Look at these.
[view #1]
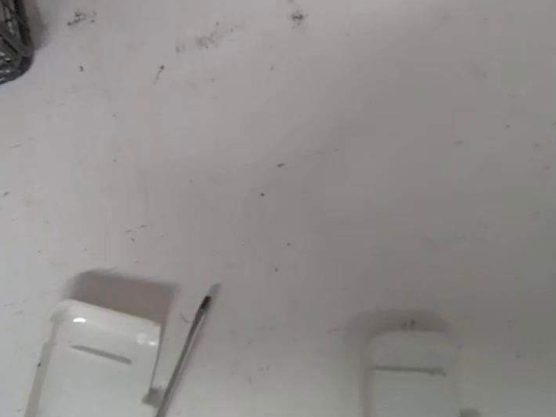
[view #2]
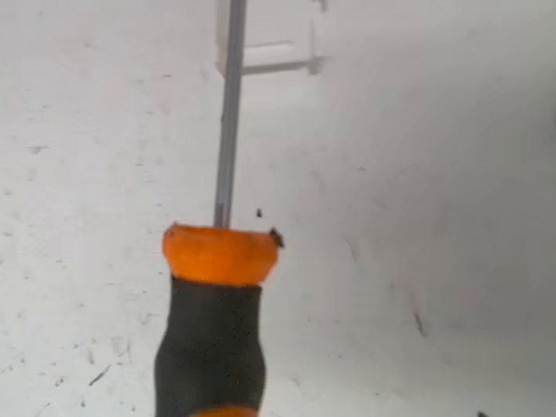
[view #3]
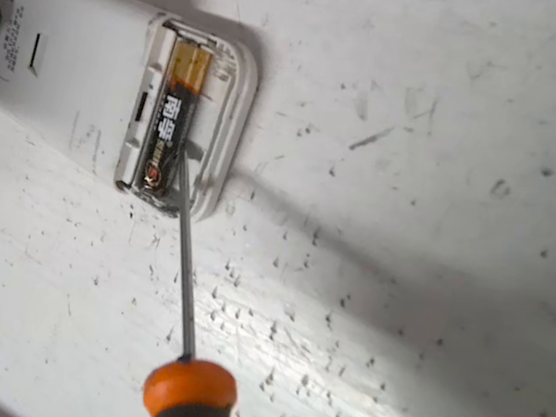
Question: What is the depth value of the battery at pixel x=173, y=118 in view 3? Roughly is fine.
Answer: around 15 cm

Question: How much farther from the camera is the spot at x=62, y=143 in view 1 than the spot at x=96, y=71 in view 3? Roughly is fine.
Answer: 3 cm

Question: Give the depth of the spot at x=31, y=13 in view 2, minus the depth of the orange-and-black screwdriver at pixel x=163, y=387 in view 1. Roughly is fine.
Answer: 6 cm

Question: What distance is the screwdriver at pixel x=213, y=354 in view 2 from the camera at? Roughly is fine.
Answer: around 8 cm

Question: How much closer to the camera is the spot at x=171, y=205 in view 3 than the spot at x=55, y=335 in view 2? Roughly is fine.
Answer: 5 cm

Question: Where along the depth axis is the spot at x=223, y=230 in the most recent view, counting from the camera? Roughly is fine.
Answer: around 16 cm

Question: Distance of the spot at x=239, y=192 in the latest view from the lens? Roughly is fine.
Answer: around 16 cm

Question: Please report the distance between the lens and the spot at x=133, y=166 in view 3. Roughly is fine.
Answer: around 16 cm

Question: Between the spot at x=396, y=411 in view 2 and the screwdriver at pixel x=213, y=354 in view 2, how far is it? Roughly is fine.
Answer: around 12 cm

